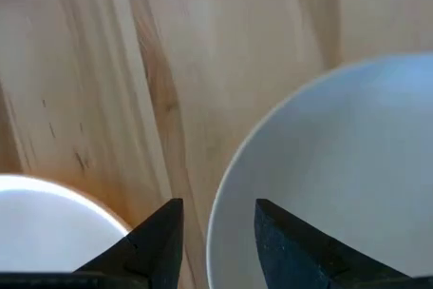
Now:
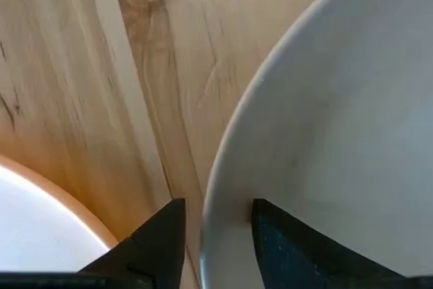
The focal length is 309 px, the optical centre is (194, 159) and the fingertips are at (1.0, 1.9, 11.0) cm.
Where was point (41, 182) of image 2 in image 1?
[99, 204]
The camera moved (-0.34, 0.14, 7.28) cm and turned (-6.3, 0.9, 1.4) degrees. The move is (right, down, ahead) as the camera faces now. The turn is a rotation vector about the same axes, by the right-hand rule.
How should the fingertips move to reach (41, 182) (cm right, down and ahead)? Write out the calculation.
In image 1: (99, 204)
Lens distortion: small
With the camera's turn undone = (99, 204) rotated by (6.3, -0.9, -1.4) degrees = (95, 172)
Disparity in x = 95 − 41 = 54 px
Pixels from centre = 95 − 194 = -99 px
Depth = (focal length × move right − pixels from centre × move ahead) ÷ disparity = (309 × (-0.34) − (-99) × 7.28) ÷ 54 = (-105.06 − (-720.72)) ÷ 54 = 615.66 ÷ 54 = 11.4 cm
Right of the camera = (x − centre x) × depth ÷ focal length = (41 − 194) × 11.4 ÷ 309 = -5.6 cm
Down from the camera = (y − centre y) × depth ÷ focal length = (182 − 159) × 11.4 ÷ 309 = 0.8 cm
Offset = (right, down, depth) − fingertips = (-5.6, 0.8, 11.4) − (1.0, 1.9, 11.0) = (-6.6, -1.1, 0.4) cm
Between the fingers? no
